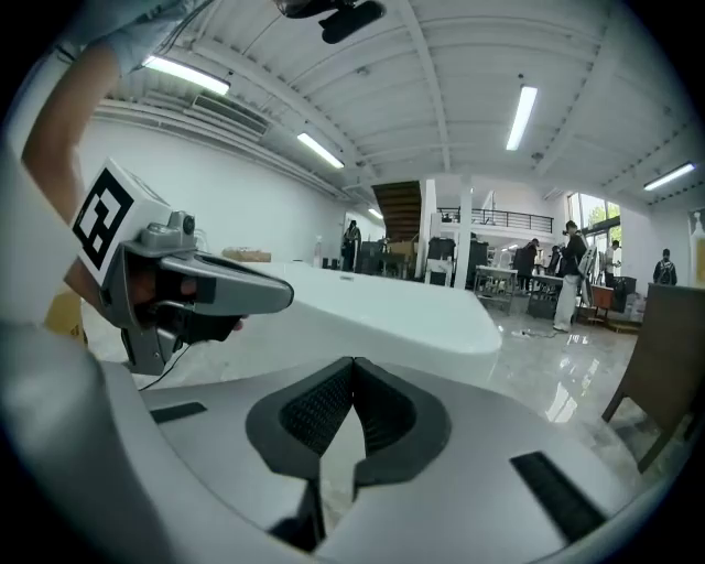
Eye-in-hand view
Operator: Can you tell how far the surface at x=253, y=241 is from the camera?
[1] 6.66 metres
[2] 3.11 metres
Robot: 2
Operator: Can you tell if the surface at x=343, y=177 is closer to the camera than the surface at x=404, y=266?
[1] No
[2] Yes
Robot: 1
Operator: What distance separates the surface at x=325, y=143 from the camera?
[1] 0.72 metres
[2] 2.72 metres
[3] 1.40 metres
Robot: 2
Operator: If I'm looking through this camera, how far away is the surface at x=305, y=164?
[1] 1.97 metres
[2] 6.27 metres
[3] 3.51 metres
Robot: 3
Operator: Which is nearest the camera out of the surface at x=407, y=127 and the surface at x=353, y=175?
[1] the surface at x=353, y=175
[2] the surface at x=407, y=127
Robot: 2
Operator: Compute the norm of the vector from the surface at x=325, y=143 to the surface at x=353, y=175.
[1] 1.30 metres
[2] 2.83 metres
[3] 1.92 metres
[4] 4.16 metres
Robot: 1
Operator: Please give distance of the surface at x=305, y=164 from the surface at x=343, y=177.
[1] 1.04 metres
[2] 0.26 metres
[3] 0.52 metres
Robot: 1
